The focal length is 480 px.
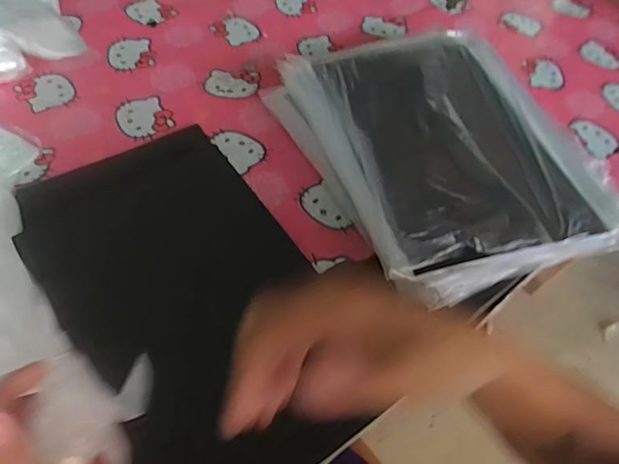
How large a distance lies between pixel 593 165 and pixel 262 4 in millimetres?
633

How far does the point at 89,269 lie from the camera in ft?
1.894

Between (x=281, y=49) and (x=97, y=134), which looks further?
(x=281, y=49)

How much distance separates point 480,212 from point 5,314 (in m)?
0.485

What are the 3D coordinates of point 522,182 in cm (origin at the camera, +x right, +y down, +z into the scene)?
(26.5, -6.2, 59.3)

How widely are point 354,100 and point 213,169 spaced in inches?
8.47

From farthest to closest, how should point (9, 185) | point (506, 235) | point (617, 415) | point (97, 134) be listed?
point (97, 134) → point (9, 185) → point (506, 235) → point (617, 415)

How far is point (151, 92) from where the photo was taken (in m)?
0.731

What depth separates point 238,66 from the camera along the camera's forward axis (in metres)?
0.783

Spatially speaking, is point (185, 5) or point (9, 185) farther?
point (185, 5)

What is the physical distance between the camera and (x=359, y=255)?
579 millimetres

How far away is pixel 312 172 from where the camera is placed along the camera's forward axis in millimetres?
642

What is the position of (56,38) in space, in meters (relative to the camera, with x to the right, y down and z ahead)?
(-0.395, -0.302, 0.760)

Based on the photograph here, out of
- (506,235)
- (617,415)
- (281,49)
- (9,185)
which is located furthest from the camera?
(281,49)

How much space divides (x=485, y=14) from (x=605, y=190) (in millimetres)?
487

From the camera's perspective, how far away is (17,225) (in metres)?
0.561

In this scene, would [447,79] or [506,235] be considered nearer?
[506,235]

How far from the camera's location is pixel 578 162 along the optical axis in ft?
2.069

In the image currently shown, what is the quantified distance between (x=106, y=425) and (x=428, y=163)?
443 millimetres

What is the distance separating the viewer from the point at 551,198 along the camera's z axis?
582mm

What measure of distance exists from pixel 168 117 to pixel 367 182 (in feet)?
1.063

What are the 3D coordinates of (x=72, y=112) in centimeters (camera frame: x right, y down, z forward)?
(-33.6, -17.0, 69.3)

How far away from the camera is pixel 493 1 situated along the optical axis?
0.982m
